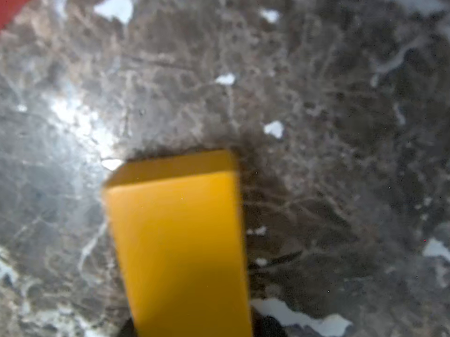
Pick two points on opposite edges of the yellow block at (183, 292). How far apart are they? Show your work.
Actual size: about 2.9 cm
Opposite edges: (127, 298), (247, 286)
Size in the image = sqrt((247 - 127)^2 + (298 - 286)^2) = 121 px
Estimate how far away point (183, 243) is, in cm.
7.2
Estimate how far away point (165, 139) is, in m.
0.079
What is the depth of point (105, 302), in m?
0.095
